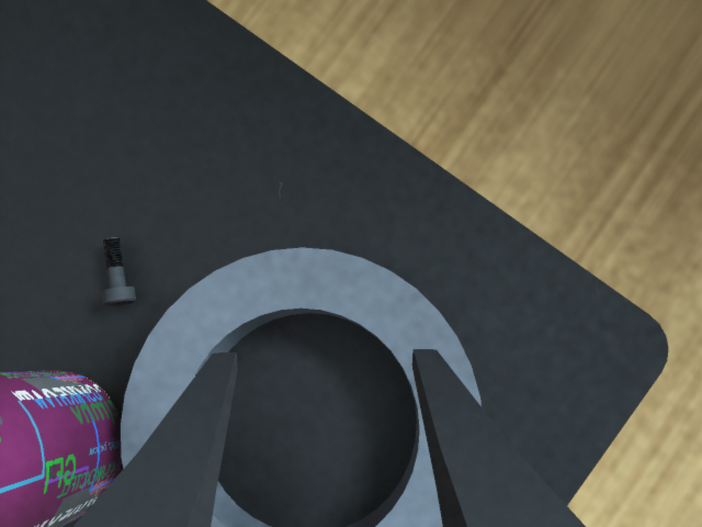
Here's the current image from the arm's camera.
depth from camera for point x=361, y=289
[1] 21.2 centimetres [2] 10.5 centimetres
1
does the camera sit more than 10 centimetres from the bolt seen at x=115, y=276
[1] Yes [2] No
1
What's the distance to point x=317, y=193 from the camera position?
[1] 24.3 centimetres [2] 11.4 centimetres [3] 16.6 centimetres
1
